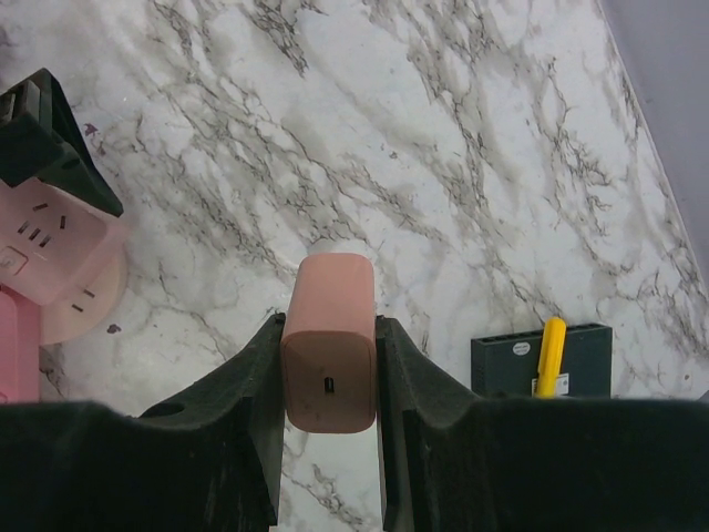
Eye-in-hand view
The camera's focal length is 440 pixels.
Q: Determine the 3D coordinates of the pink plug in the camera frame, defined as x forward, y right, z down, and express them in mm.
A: (120, -8, 21)
